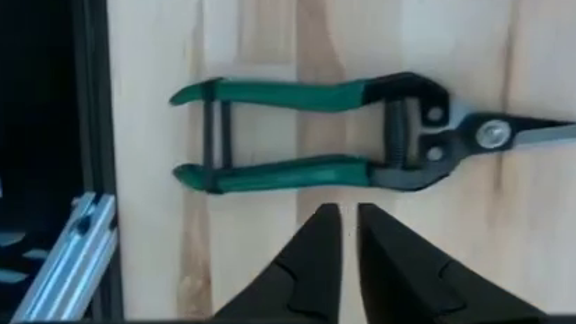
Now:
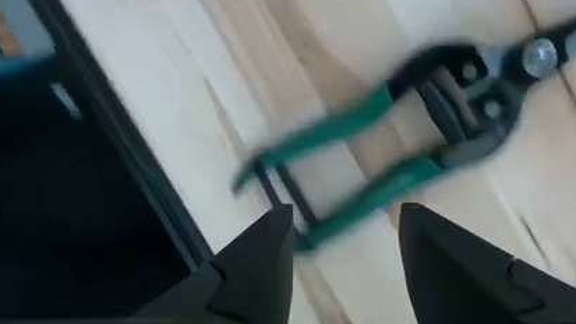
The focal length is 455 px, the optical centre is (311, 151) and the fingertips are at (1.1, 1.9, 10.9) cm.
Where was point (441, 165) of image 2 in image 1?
[369, 177]
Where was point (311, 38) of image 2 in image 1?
[320, 10]
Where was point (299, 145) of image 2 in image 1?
[254, 96]
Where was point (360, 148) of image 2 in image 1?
[306, 127]
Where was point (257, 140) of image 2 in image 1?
[218, 70]
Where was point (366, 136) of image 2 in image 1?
[317, 119]
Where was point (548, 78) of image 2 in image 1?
[489, 154]
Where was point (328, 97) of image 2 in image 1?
[305, 69]
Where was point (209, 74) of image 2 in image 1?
out of view
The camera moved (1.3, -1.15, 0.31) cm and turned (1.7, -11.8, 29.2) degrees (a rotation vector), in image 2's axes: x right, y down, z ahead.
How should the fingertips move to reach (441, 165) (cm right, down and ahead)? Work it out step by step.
In image 1: (369, 177)
Lens distortion: small
Without the rotation = (369, 177) rotated by (-1.7, 11.8, -29.2) degrees = (473, 134)
Parallax in x = 473 − 441 = 32 px
Pixels from centre = 473 − 311 = 162 px
Depth = (focal length × move right − pixels from centre × move ahead) / parallax = (455 × 1.3 − 162 × 0.31) / 32 = (591.5 − 50.22) / 32 = 541.28 / 32 = 16.9 cm
Right of the camera = (x − centre x) × depth / focal length = (441 − 311) × 16.9 / 455 = 4.8 cm
Down from the camera = (y − centre y) × depth / focal length = (165 − 151) × 16.9 / 455 = 0.5 cm
Offset = (right, down, depth) − fingertips = (4.8, 0.5, 16.9) − (1.1, 1.9, 10.9) = (3.7, -1.4, 6.0) cm
Between the fingers? no
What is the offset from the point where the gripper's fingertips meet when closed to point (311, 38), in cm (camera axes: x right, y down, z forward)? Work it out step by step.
In image 1: (320, 10)
Lens distortion: small
Without the rotation = (320, 10) rotated by (-1.7, 11.8, -29.2) degrees = (343, 13)
Parallax in x = 343 − 311 = 32 px
Pixels from centre = 343 − 311 = 32 px
Depth = (focal length × move right − pixels from centre × move ahead) / parallax = (455 × 1.3 − 32 × 0.31) / 32 = (591.5 − 9.92) / 32 = 581.58 / 32 = 18.2 cm
Right of the camera = (x − centre x) × depth / focal length = (311 − 311) × 18.2 / 455 = 0.0 cm
Down from the camera = (y − centre y) × depth / focal length = (38 − 151) × 18.2 / 455 = -4.5 cm
Offset = (right, down, depth) − fingertips = (0.0, -4.5, 18.2) − (1.1, 1.9, 10.9) = (-1.1, -6.4, 7.3) cm
Between the fingers? no
